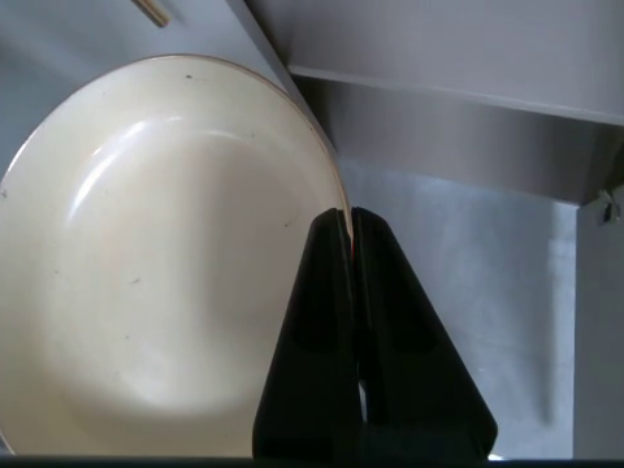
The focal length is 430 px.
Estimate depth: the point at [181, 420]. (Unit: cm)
Roughly 16.6 centimeters from the viewpoint.
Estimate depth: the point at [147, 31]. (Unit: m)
Depth: 0.385 meters.
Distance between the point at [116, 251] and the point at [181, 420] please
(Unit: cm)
roughly 7.5 centimeters
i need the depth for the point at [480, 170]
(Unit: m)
The point at [480, 170] sits about 0.686 meters away.
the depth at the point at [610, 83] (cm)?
Depth: 38.4 centimeters.
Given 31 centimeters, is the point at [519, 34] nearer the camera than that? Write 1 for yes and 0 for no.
0
